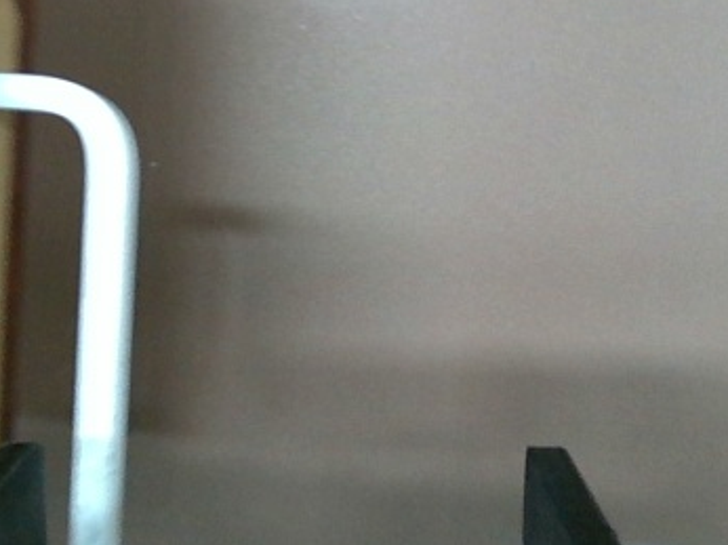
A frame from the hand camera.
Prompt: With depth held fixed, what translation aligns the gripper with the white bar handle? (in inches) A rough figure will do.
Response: In the wrist camera view, aligning the jaws with the white bar handle takes a move of 1 in left and 3 in up.

